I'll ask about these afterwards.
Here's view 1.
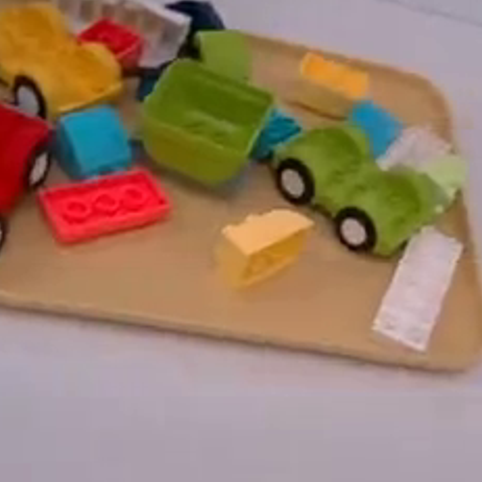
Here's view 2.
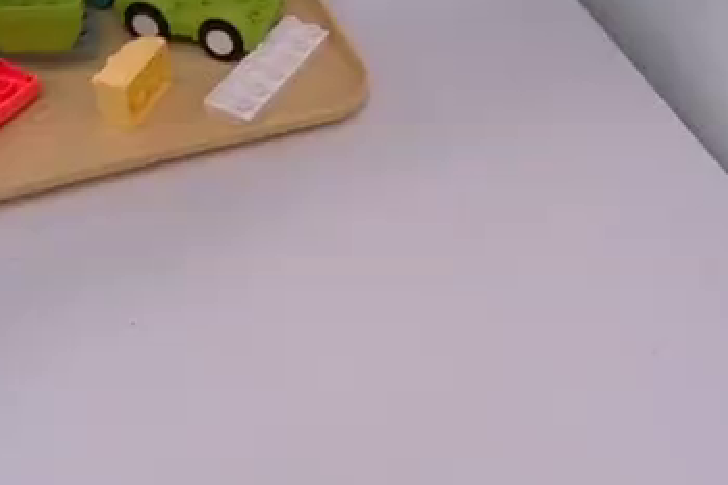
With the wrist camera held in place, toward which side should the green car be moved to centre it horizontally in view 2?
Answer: Right.
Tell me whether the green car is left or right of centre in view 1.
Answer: Right.
